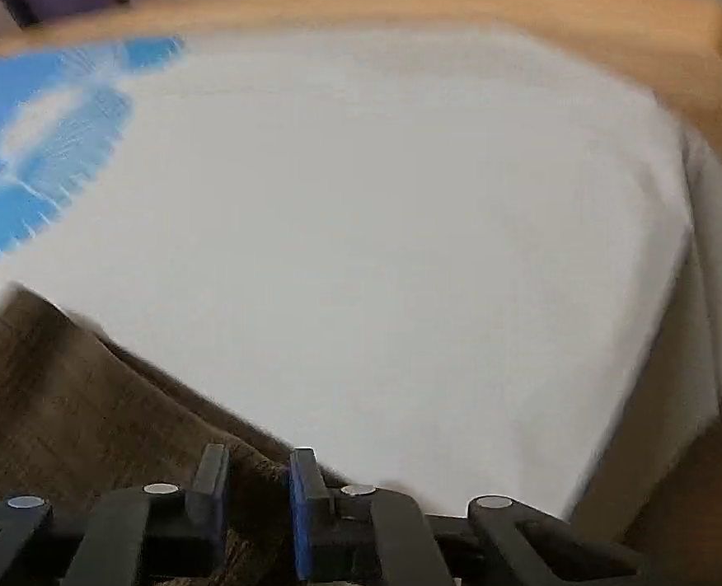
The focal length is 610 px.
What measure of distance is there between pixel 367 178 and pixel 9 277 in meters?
0.257

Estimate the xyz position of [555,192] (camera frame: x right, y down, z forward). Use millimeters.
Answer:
(88, -45, 266)

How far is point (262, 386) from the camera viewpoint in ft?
0.815

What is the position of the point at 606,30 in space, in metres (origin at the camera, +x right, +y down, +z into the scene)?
(0.134, -0.137, 0.288)

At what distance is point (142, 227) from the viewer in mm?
363

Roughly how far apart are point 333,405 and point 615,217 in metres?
0.142

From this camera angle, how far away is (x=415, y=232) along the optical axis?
0.926ft

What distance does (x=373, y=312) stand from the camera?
258mm

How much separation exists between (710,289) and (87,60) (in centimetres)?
66.5

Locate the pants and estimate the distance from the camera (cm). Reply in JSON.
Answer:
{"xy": [37, 407], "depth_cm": 23.9}

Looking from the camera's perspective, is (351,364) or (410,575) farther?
(351,364)

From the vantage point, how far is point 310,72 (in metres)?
0.417

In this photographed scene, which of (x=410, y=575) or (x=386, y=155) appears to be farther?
(x=386, y=155)

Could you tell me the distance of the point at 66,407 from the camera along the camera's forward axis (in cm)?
23.6

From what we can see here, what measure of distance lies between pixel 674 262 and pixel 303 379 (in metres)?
0.160

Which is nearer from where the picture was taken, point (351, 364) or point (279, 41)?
point (351, 364)

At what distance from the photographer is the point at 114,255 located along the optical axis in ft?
1.153

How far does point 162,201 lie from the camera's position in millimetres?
377
